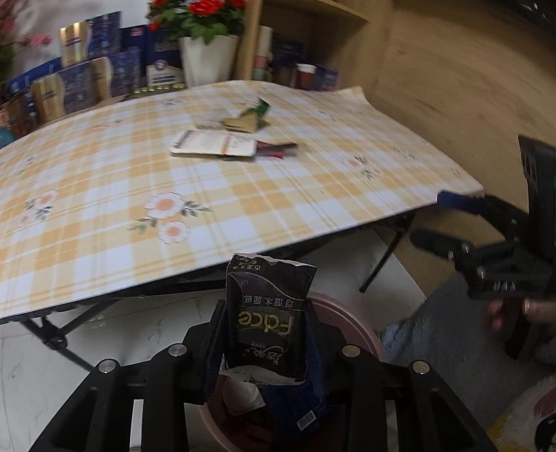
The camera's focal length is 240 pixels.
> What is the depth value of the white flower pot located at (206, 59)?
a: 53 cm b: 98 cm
a
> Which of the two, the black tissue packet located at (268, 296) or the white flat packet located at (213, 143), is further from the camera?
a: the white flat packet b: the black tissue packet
a
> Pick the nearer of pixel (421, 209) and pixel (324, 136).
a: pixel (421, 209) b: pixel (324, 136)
a
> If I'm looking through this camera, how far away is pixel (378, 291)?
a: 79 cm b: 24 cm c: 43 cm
a
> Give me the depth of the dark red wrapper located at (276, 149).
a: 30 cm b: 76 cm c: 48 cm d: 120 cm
a
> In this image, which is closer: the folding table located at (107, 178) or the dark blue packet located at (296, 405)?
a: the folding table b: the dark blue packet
a
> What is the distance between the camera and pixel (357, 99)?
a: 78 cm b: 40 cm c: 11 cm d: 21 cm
a
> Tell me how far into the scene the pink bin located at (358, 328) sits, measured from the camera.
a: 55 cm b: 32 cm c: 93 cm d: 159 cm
b
